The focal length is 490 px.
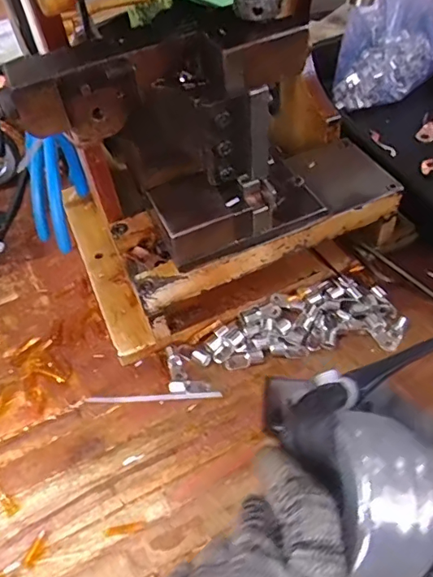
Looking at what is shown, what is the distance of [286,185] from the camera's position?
415mm

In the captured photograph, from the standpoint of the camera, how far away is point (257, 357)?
1.363 ft

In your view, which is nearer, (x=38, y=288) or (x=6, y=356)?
(x=6, y=356)

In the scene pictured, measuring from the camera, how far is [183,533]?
345mm

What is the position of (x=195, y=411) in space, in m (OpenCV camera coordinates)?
(-0.017, 0.097, 0.399)

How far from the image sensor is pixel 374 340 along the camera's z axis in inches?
16.54

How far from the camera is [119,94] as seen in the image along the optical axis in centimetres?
29.9

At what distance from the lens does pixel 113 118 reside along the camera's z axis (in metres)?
0.308

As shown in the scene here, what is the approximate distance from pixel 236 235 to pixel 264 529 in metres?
0.226

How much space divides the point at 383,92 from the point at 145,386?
1.593 feet

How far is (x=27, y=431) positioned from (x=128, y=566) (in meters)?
0.133

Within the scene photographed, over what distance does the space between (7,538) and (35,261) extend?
266 millimetres

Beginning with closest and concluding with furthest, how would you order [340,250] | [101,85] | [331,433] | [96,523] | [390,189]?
1. [331,433]
2. [101,85]
3. [96,523]
4. [390,189]
5. [340,250]

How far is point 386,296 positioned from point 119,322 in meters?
0.236

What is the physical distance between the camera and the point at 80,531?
0.353 metres

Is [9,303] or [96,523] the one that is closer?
[96,523]

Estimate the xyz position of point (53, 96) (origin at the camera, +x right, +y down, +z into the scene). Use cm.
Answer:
(-9.4, -11.1, 27.2)

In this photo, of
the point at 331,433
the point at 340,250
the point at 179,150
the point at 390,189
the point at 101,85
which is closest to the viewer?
the point at 331,433

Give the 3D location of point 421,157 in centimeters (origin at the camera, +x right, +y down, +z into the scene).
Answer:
(23.2, -14.9, 55.6)

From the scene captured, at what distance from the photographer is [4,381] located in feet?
1.403

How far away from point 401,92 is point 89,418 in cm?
53.9

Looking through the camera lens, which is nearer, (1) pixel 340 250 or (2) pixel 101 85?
(2) pixel 101 85

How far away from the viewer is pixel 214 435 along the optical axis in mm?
386
